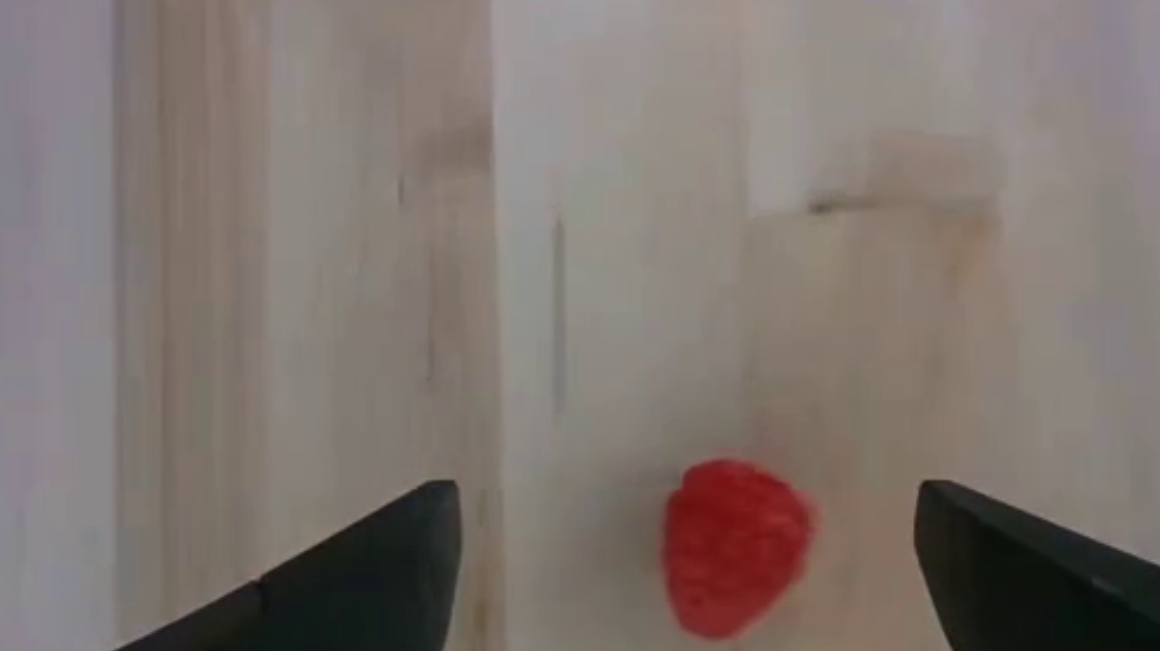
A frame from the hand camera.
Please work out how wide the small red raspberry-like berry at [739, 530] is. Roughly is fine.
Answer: About 0.02 m across.
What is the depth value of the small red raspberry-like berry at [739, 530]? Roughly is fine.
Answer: Looks like 0.11 m.
